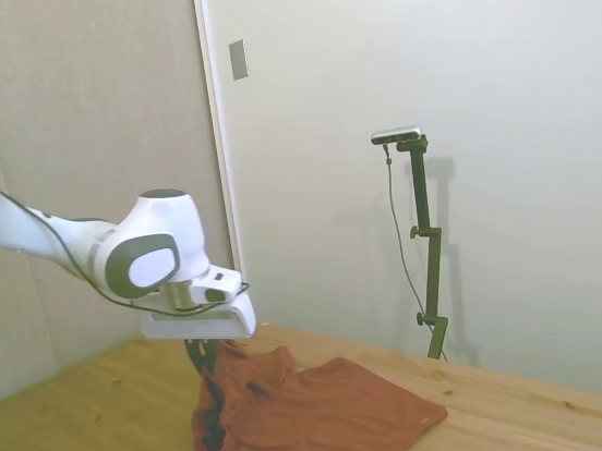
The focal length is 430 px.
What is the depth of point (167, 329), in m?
0.73
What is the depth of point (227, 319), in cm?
70.0
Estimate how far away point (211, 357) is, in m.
0.75
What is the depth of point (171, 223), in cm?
61.7
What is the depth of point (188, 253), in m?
0.64
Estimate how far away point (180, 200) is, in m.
0.62
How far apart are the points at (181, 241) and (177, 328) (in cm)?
17.4
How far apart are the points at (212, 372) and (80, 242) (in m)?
0.32
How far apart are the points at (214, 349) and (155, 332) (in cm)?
10.5
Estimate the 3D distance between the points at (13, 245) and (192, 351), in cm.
32.8
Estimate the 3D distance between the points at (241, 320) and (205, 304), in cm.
6.3
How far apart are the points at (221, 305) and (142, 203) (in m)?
0.20
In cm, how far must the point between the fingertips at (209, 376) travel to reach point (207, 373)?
2.0
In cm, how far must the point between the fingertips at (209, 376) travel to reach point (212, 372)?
2.5
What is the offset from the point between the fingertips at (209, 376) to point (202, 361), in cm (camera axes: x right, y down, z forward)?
-1.0, -3.4, -2.6
